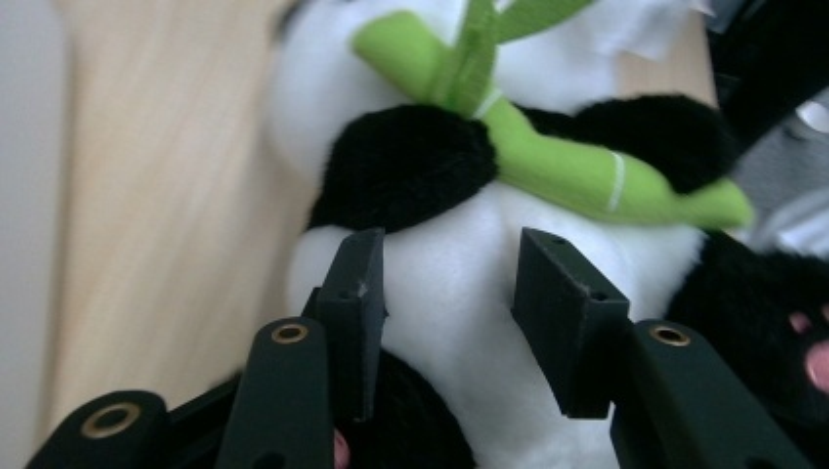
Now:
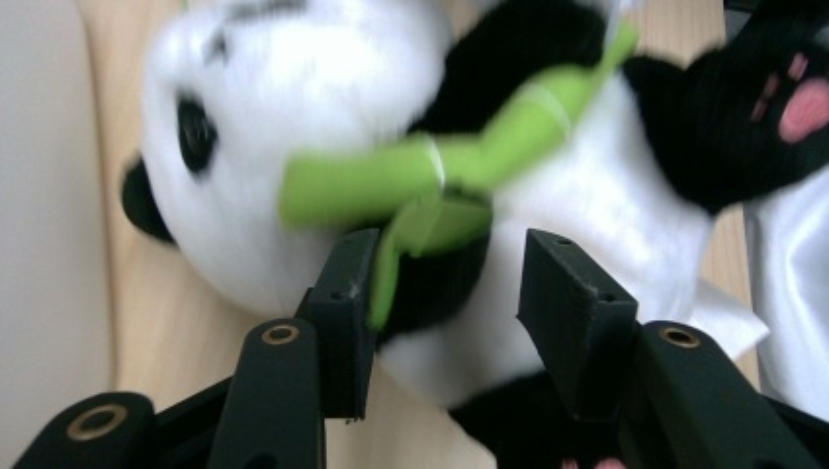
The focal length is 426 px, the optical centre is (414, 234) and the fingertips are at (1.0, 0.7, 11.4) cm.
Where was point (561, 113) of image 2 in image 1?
[618, 189]
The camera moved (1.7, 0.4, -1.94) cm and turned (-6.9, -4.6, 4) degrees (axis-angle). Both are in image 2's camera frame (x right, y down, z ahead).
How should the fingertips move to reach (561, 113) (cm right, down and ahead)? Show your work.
In image 1: (618, 189)
Lens distortion: small
Without the rotation = (618, 189) rotated by (6.9, 4.6, -4) degrees = (661, 117)
Disparity in x = 661 − 561 = 100 px
Pixels from centre = 661 − 414 = 247 px
Depth = (focal length × move right − pixels from centre × move ahead) / disparity = (426 × 1.7 − 247 × (-1.94)) / 100 = (724.2 − (-479.18)) / 100 = 1203.38 / 100 = 12.0 cm
Right of the camera = (x − centre x) × depth / focal length = (561 − 414) × 12.0 / 426 = 4.1 cm
Down from the camera = (y − centre y) × depth / focal length = (113 − 234) × 12.0 / 426 = -3.4 cm
From the fingertips = (right, down, depth) − fingertips = (4.1, -3.4, 12.0) − (1.0, 0.7, 11.4) = (3.1, -4.1, 0.6) cm
If I closed now, would that point be between the fingertips? no
